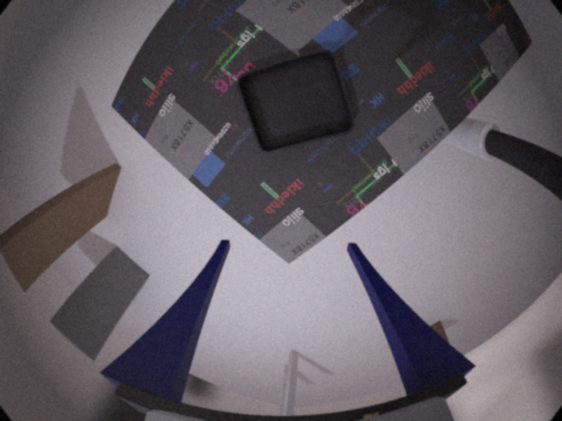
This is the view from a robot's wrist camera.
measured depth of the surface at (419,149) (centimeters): 35.5
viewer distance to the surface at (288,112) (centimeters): 35.7
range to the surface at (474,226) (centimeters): 104.0
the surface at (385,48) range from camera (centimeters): 27.5
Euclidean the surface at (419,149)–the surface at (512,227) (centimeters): 174.9
